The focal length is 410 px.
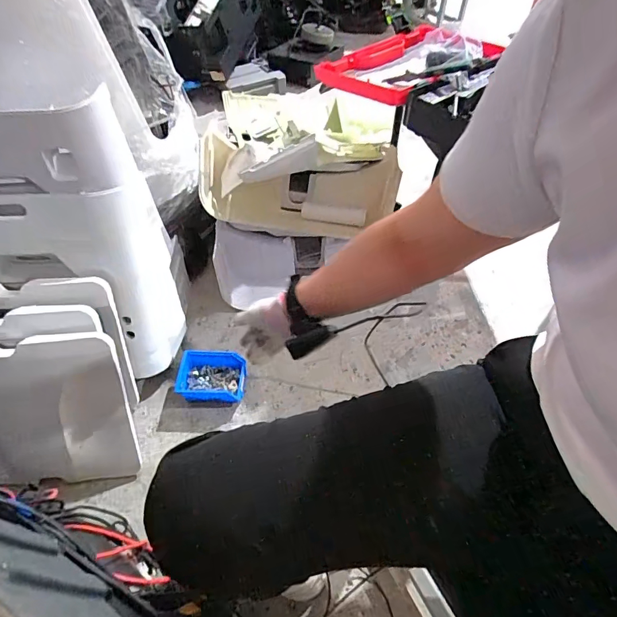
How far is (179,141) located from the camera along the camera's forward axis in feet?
3.484

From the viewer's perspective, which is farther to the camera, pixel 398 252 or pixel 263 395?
pixel 263 395

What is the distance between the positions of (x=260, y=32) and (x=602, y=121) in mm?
2081

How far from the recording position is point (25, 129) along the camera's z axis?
2.205 ft

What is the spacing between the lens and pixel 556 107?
0.218m

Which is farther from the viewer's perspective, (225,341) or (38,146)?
(225,341)

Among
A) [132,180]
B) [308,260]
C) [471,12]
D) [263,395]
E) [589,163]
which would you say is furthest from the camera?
[471,12]

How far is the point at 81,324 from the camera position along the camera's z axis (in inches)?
29.83

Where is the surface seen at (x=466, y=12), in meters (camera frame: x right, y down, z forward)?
(0.863, -1.615, 2.247)

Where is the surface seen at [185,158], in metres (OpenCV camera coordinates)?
(-0.326, -0.398, 1.092)

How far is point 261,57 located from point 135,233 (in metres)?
1.517

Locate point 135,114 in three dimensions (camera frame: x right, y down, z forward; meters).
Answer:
(-0.371, -0.415, 0.879)

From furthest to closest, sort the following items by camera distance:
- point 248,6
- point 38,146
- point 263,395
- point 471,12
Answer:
point 471,12, point 248,6, point 263,395, point 38,146

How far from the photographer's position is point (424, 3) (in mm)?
2279

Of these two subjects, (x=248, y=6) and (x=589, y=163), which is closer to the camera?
(x=589, y=163)

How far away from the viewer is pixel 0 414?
2.514ft

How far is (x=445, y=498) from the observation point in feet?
1.348

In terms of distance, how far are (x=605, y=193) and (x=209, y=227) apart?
1.126 m

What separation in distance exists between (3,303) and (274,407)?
57.8 cm

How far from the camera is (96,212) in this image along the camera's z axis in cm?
77.1

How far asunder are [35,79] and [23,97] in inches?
2.35

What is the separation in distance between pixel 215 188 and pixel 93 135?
35.7 centimetres

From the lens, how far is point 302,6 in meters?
2.062
